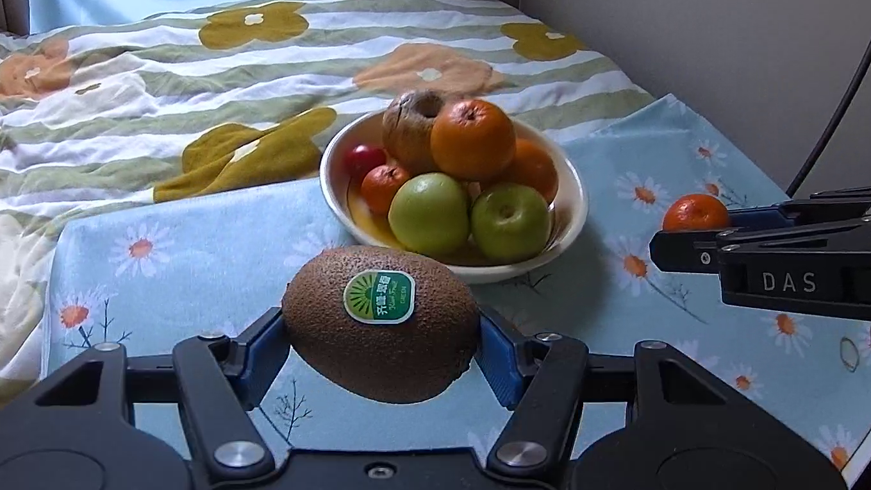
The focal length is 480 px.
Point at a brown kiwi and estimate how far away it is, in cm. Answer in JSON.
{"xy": [381, 322], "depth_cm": 12.4}
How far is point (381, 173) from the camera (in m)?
0.340
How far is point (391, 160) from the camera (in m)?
0.367
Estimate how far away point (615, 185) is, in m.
0.398
